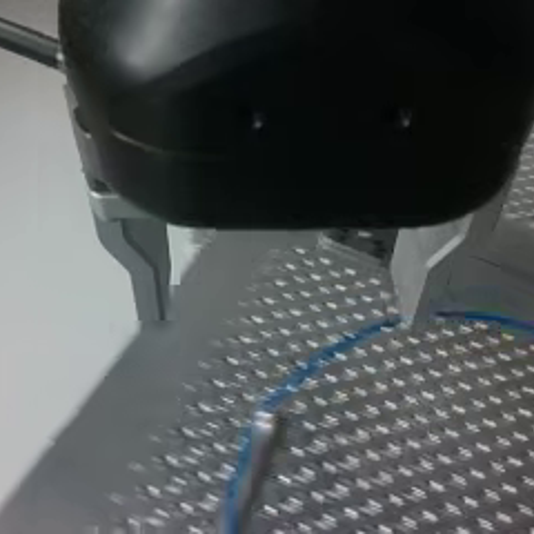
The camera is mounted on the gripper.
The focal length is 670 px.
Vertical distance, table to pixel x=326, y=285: 0.0 cm.
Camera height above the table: 34.0 cm.
